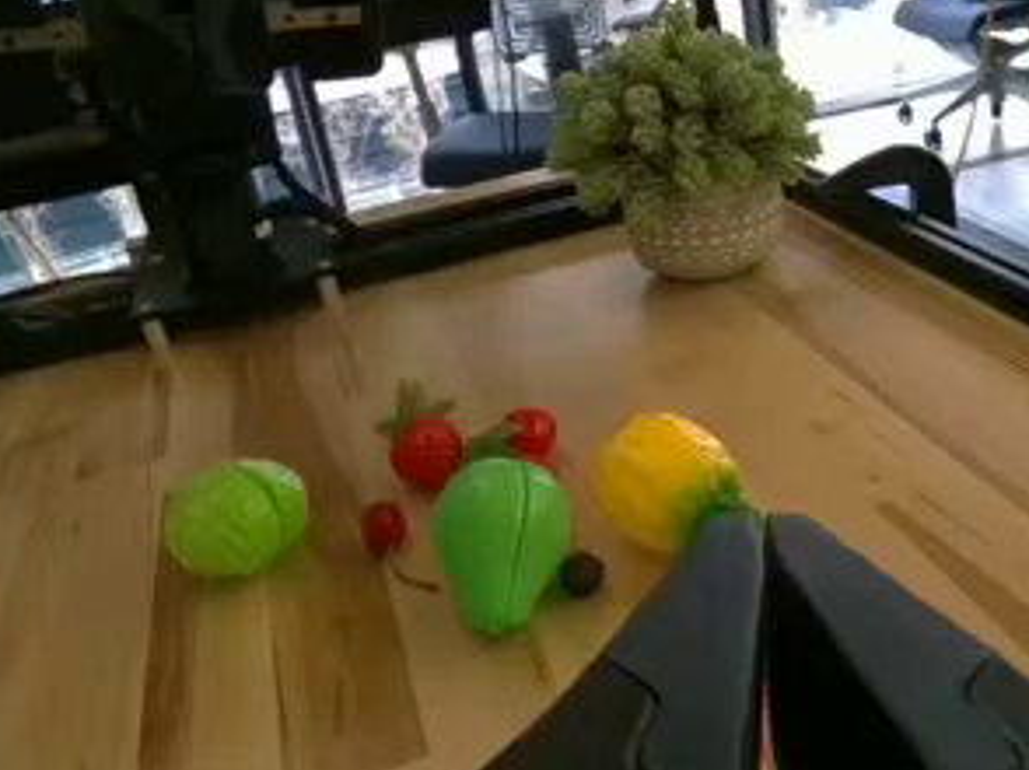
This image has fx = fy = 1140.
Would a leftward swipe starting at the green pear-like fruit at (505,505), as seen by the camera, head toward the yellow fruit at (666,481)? no
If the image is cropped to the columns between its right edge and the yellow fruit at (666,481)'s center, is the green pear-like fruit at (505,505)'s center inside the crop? no
